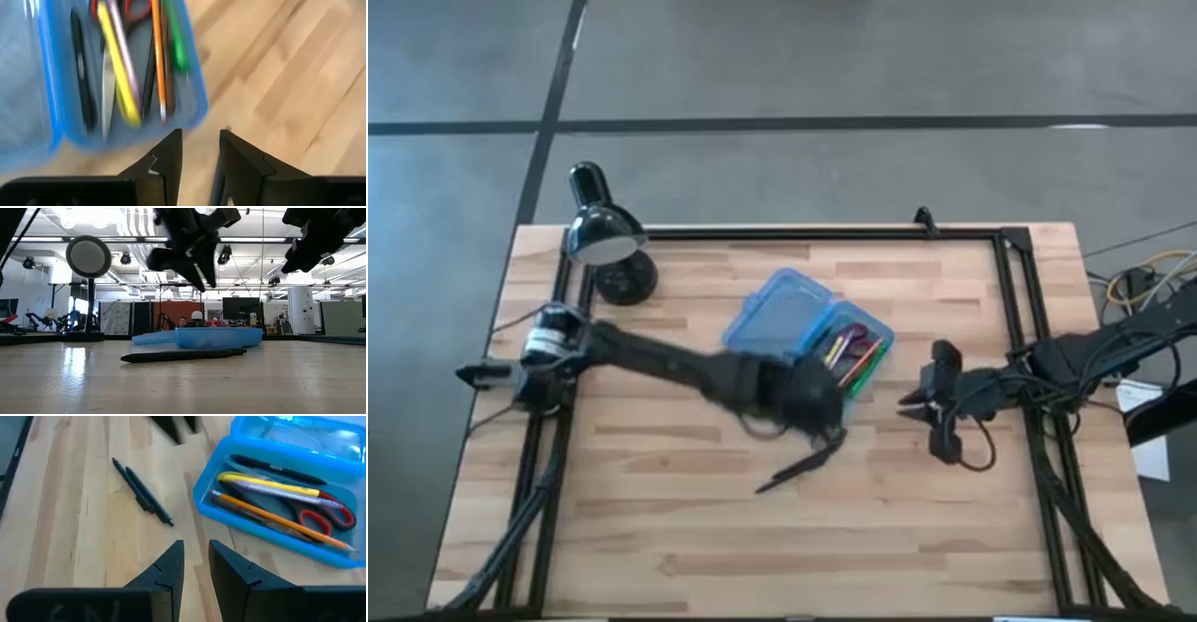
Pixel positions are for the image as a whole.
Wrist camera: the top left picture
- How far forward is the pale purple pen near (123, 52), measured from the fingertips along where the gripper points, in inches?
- About 4.5 inches
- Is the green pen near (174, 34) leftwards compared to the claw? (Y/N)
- Y
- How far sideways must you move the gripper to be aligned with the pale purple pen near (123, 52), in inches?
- Left 3.1 inches
